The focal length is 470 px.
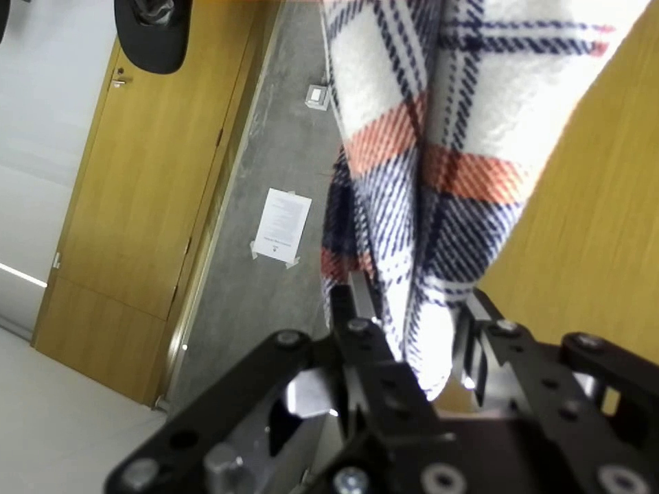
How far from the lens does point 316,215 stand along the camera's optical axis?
2.02m

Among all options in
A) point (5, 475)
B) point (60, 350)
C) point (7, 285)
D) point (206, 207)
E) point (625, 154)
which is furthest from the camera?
point (7, 285)

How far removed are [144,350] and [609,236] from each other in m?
2.53

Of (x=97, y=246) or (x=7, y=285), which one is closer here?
(x=97, y=246)

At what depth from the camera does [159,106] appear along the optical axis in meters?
2.85

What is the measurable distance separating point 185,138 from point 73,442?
1.73m

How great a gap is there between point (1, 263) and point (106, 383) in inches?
49.28

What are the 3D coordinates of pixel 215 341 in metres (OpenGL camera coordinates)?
(-0.519, -0.431, -2.125)

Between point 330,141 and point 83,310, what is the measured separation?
6.596 feet

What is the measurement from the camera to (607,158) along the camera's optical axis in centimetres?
209.9

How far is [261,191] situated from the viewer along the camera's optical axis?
2104mm

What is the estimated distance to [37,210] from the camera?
3.18m

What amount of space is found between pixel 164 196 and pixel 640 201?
2.44 m

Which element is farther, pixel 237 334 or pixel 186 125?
pixel 186 125

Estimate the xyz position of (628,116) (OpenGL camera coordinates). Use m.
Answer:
(1.294, 0.565, -2.088)

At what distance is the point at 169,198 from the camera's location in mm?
2797

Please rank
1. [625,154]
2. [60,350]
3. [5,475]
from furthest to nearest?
[60,350] > [625,154] > [5,475]

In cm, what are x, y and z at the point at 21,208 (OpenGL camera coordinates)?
(-216.2, 26.8, -322.0)

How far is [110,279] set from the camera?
288.9 centimetres

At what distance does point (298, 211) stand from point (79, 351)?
6.210ft

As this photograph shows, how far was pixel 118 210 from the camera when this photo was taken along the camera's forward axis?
2.90 m

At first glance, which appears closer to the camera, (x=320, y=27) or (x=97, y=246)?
(x=320, y=27)

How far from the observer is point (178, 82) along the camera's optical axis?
2.82 metres
